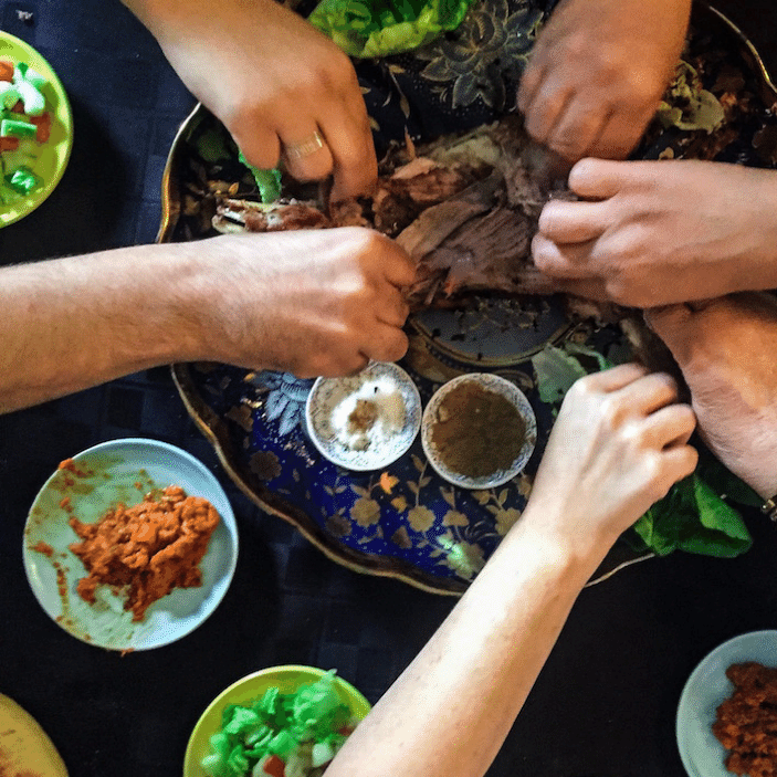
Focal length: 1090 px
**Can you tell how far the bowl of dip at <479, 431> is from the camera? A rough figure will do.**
approx. 760 millimetres

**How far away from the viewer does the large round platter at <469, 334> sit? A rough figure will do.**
approx. 771 millimetres

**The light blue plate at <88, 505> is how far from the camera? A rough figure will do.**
approx. 791 millimetres

